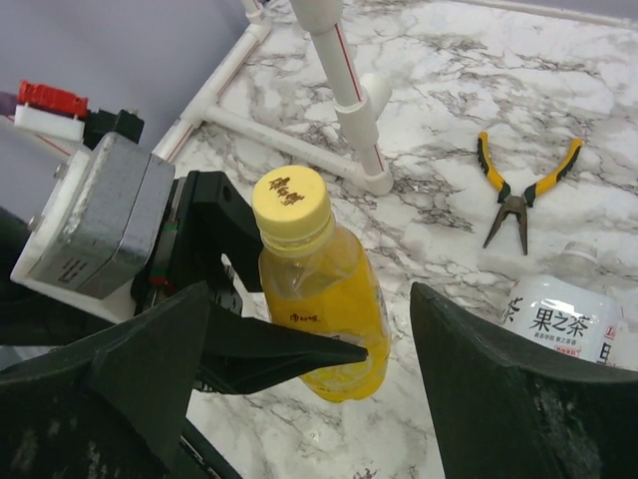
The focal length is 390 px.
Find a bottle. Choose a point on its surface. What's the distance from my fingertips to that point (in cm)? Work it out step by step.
Where the fingertips would meet: at (306, 293), depth ~ 14.9 cm
Bottle: at (320, 284), depth ~ 17.6 cm
Forward = object depth - fingertip depth = 17.6 - 14.9 = 2.7 cm
Right of the fingertips ~ 0.5 cm
Down from the fingertips ~ 0.0 cm
Straight-line distance = sqrt(forward**2 + right**2 + down**2) = sqrt(2.7**2 + 0.5**2 + 0.0**2) = 2.7 cm
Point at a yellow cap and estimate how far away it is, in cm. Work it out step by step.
Position in the image: (291, 202)
Opposite edges: (282, 167), (302, 253)
Size in pixels = sqrt((302 - 282)**2 + (253 - 167)**2) = 88 px
Physical size ~ 3.5 cm
Distance = focal length * physical size / size in pixels = 390 * 3.5 / 88 = 15.5 cm
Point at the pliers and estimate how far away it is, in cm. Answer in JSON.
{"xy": [512, 205], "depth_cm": 43.8}
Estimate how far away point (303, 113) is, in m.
0.61
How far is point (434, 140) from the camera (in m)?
0.52
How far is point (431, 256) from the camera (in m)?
0.46
